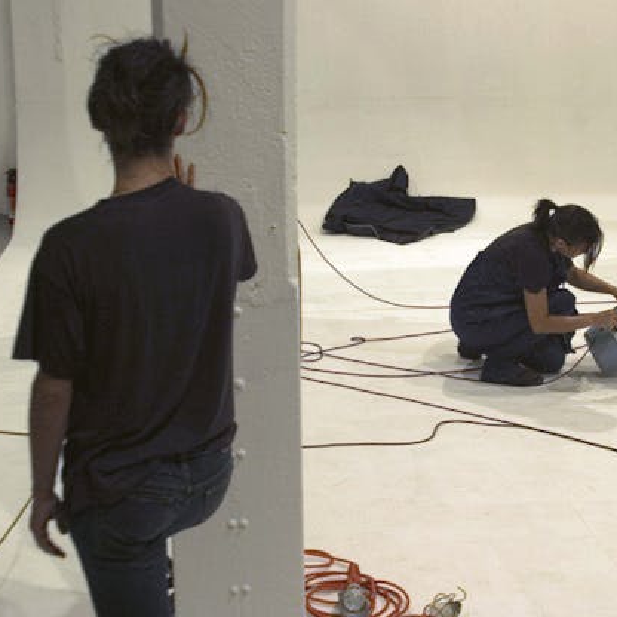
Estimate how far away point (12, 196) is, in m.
6.570
